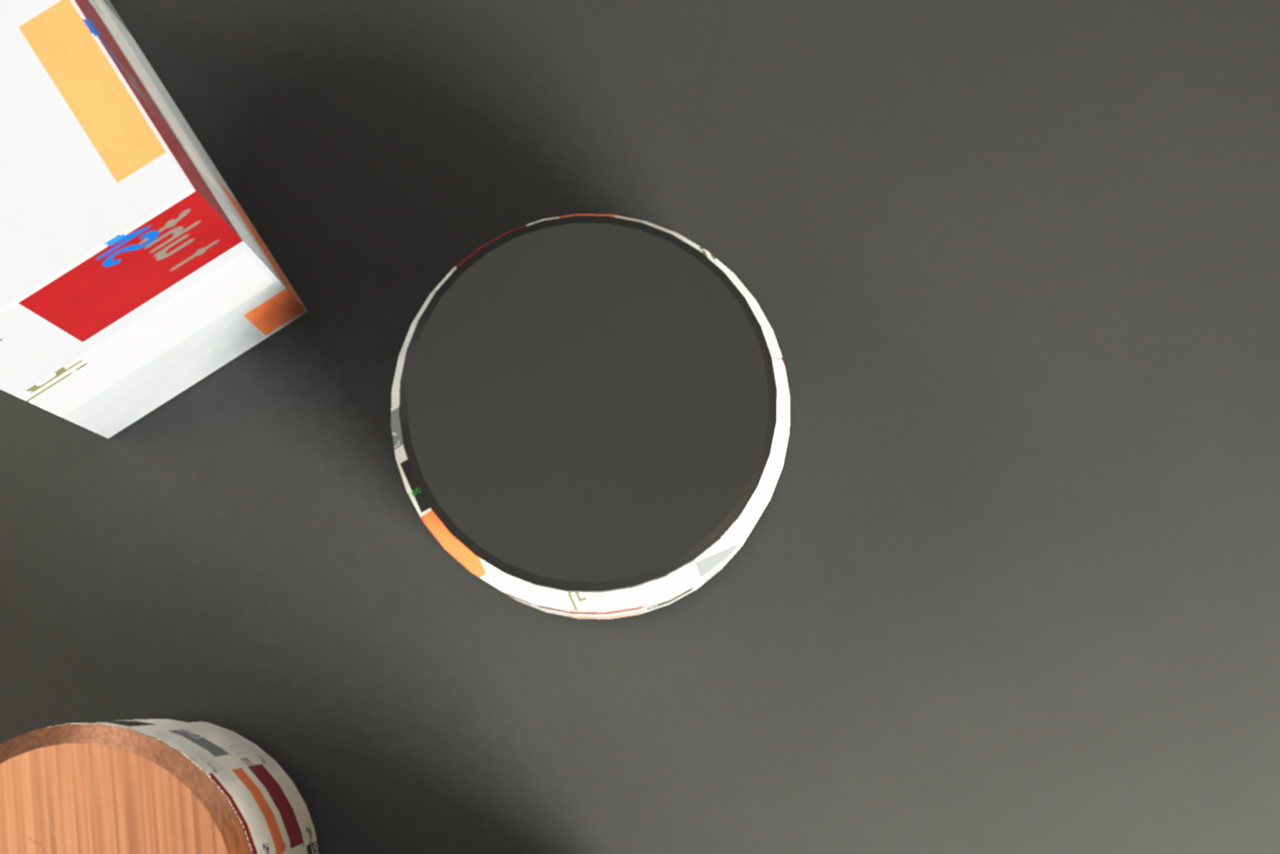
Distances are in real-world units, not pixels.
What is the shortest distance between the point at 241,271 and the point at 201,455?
92 millimetres

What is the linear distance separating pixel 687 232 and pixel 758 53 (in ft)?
0.16

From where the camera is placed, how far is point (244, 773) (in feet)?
1.97

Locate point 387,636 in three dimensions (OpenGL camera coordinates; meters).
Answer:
(-0.063, -0.052, -0.664)

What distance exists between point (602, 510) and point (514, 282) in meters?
0.05

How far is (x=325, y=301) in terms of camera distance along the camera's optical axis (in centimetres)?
67.3

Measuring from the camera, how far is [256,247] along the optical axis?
61.3cm

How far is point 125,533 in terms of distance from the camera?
2.189 ft

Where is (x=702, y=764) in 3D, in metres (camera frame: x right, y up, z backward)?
(0.015, -0.083, -0.661)

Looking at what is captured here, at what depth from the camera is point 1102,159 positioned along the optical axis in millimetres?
675

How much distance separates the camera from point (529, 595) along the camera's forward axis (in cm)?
58.9

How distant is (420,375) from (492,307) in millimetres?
21

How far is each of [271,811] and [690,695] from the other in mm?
116

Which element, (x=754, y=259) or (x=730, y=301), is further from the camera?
(x=754, y=259)

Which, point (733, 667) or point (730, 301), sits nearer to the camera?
point (730, 301)

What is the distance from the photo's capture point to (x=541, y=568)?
57.1 cm

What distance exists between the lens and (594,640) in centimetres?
66.4

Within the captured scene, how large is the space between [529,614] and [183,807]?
13.5cm

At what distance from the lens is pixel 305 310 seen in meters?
0.67

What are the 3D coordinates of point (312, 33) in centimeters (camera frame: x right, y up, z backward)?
(-8.3, 10.0, -67.9)

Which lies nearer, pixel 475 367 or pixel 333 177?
pixel 475 367
